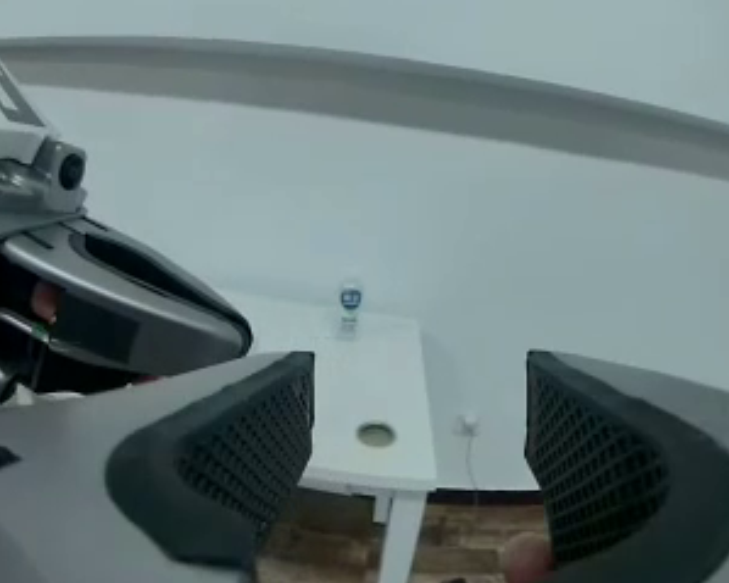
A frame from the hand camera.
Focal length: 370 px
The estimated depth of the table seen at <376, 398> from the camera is 74.0 cm.
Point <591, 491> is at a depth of 7.4 cm.
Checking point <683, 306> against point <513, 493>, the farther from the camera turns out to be point <513, 493>.
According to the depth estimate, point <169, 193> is 114.6 cm from the camera.
